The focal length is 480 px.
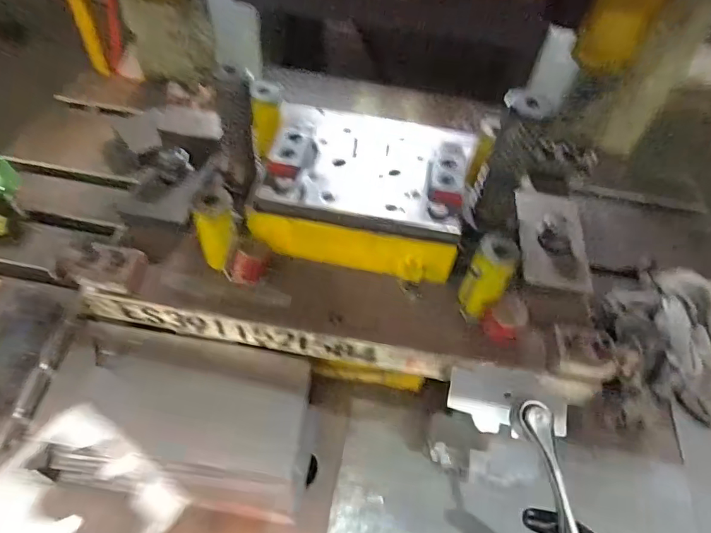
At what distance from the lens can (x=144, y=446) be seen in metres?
0.543

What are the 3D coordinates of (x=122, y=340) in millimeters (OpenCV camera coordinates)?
(-258, 82, 528)

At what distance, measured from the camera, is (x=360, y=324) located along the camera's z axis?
53.8 cm

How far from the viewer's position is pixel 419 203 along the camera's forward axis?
0.528m

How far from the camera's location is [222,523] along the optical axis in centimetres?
56.4

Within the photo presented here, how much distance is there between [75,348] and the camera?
512 mm

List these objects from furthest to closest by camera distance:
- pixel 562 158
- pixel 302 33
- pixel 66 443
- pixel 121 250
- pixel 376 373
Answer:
1. pixel 302 33
2. pixel 562 158
3. pixel 376 373
4. pixel 121 250
5. pixel 66 443

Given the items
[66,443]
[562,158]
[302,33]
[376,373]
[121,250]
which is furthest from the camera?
[302,33]

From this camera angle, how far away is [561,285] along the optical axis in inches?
22.28

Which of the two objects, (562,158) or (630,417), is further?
(562,158)

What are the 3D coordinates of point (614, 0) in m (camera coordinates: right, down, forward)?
(0.153, -0.157, 0.283)

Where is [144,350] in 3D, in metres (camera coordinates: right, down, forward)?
(-0.237, 0.094, 0.537)

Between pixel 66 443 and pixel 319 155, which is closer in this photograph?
pixel 66 443

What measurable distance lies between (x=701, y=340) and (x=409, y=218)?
0.484 m

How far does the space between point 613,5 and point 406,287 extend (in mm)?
336

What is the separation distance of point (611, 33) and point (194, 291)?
45.1cm

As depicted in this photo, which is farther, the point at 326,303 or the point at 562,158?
the point at 562,158

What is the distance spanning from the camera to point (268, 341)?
21.30 inches

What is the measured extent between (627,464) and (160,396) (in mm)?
587

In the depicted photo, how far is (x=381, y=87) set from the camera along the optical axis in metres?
1.490

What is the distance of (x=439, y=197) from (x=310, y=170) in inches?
5.83

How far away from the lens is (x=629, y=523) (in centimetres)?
59.7

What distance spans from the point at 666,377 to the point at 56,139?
1.074 metres
